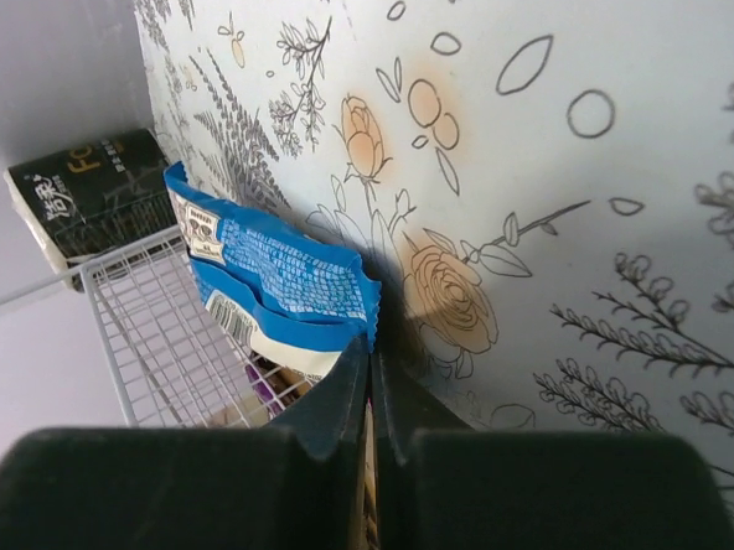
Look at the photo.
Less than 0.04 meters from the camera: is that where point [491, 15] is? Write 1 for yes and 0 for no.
0
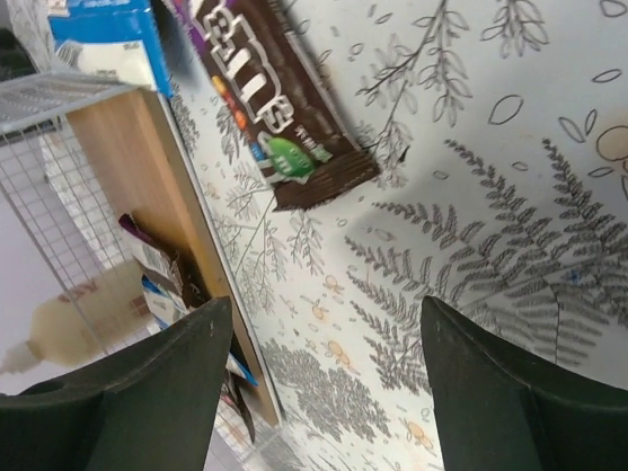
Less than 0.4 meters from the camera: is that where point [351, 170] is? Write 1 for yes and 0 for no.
1
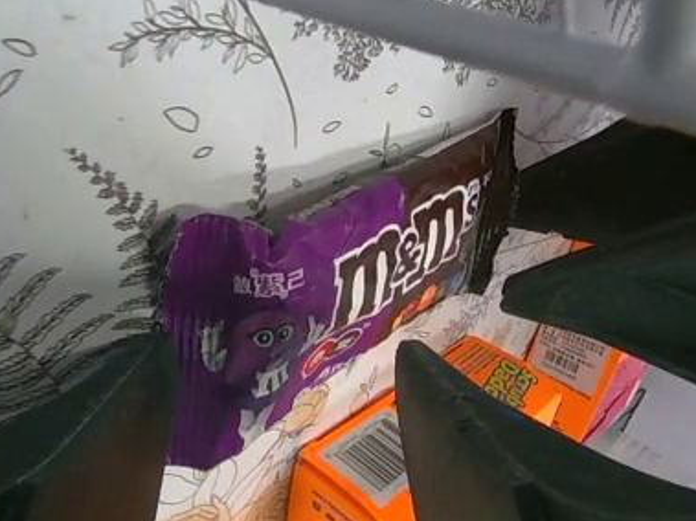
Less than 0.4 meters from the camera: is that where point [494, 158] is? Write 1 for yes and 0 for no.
1
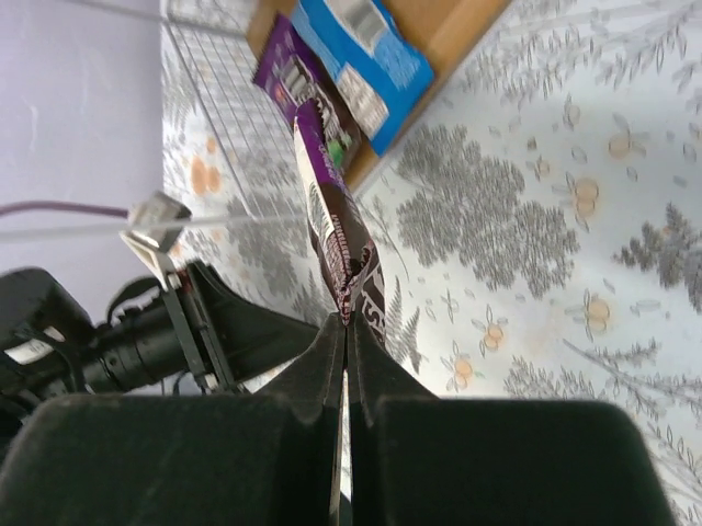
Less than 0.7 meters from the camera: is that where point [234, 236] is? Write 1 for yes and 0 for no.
1
